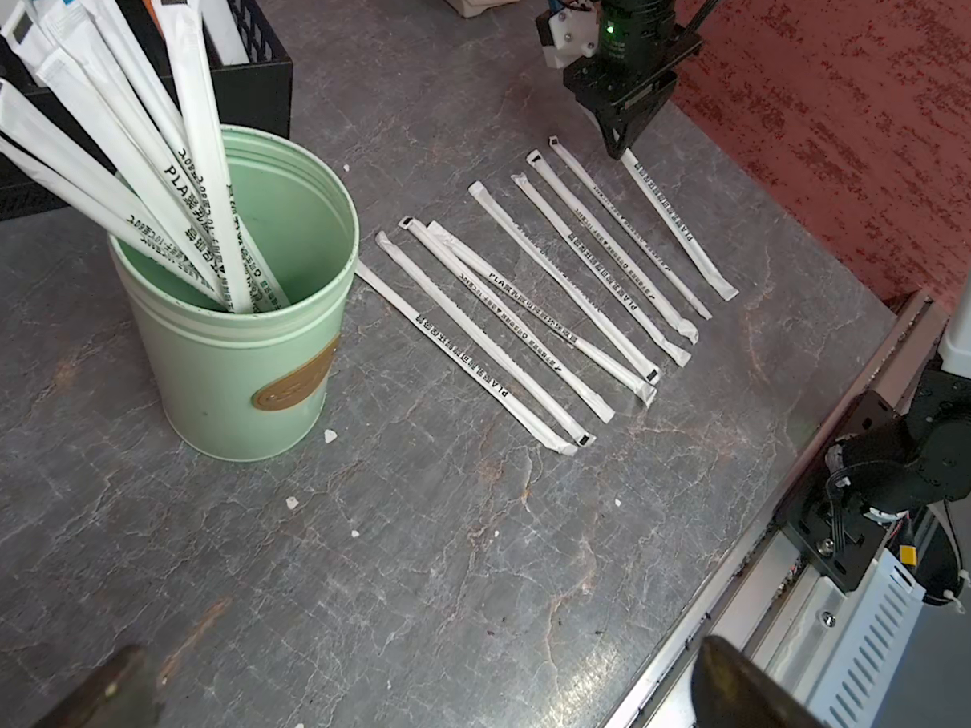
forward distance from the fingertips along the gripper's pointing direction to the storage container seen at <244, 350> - 0.148 meters
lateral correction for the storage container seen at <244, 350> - left
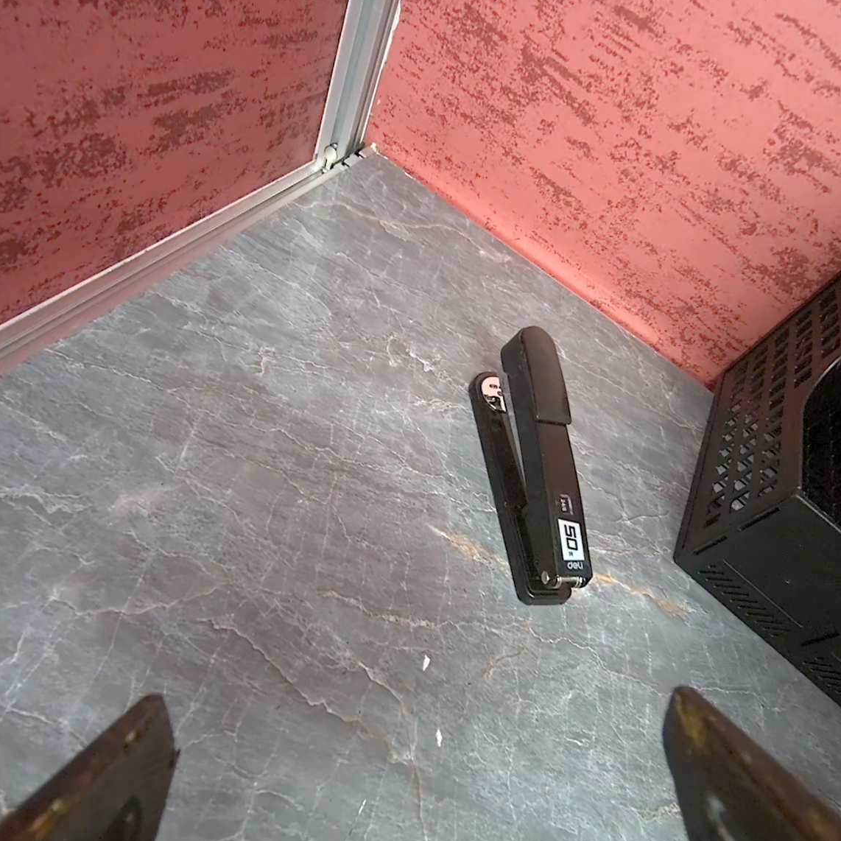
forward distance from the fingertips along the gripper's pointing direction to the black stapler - 0.171 meters
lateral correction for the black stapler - right
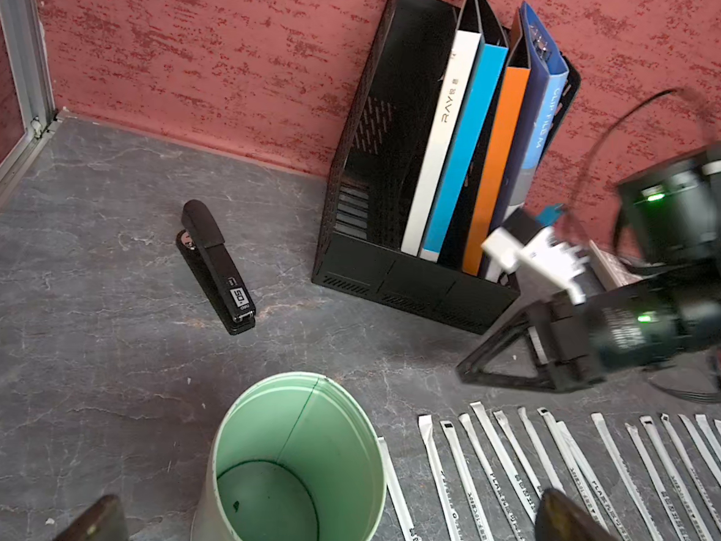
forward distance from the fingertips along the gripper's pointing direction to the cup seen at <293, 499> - 0.175 meters
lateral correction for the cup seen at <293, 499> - left
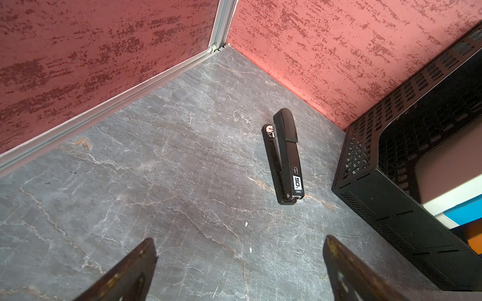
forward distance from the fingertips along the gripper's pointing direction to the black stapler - 0.168 meters
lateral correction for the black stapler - right
